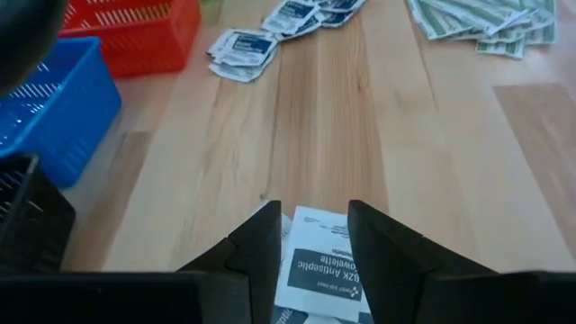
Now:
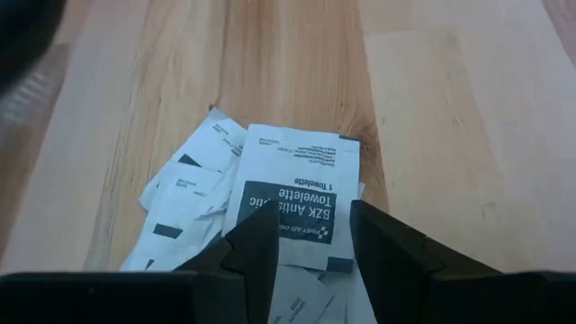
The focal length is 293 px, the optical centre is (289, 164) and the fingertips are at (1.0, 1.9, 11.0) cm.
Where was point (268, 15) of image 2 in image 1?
[308, 121]
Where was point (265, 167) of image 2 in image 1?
[310, 239]
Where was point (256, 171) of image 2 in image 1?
[303, 242]
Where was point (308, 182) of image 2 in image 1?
[342, 252]
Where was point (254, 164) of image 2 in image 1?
[301, 237]
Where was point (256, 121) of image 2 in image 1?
[300, 205]
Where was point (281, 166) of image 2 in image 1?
[321, 239]
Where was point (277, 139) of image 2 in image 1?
[318, 219]
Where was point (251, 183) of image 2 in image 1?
[299, 250]
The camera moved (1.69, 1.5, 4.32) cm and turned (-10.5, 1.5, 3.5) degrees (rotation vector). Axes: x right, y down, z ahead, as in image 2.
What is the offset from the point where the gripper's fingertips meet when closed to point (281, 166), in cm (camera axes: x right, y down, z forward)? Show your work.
Same point in image 1: (321, 239)
Lens distortion: small
Without the rotation = (321, 239) rotated by (10.5, -1.5, -3.5) degrees = (315, 182)
Disparity in x = 315 − 281 = 34 px
Pixels from centre = 315 − 289 = 26 px
Depth = (focal length × move right − pixels from centre × move ahead) ÷ disparity = (293 × 1.69 − 26 × 4.32) ÷ 34 = (495.17 − 112.32) ÷ 34 = 382.85 ÷ 34 = 11.3 cm
Right of the camera = (x − centre x) × depth ÷ focal length = (281 − 289) × 11.3 ÷ 293 = -0.3 cm
Down from the camera = (y − centre y) × depth ÷ focal length = (166 − 164) × 11.3 ÷ 293 = 0.1 cm
From the fingertips = (right, down, depth) − fingertips = (-0.3, 0.1, 11.3) − (1.0, 1.9, 11.0) = (-1.3, -1.8, 0.3) cm
Would closing now pinch that exact spot? maybe
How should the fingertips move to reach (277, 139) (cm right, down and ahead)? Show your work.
Same point in image 1: (318, 219)
Lens distortion: small
Without the rotation = (318, 219) rotated by (10.5, -1.5, -3.5) degrees = (311, 163)
Disparity in x = 311 − 277 = 34 px
Pixels from centre = 311 − 289 = 22 px
Depth = (focal length × move right − pixels from centre × move ahead) ÷ disparity = (293 × 1.69 − 22 × 4.32) ÷ 34 = (495.17 − 95.04) ÷ 34 = 400.13 ÷ 34 = 11.8 cm
Right of the camera = (x − centre x) × depth ÷ focal length = (277 − 289) × 11.8 ÷ 293 = -0.5 cm
Down from the camera = (y − centre y) × depth ÷ focal length = (139 − 164) × 11.8 ÷ 293 = -1.0 cm
From the fingertips = (right, down, depth) − fingertips = (-0.5, -1.0, 11.8) − (1.0, 1.9, 11.0) = (-1.5, -2.9, 0.8) cm
Would closing now pinch that exact spot? no
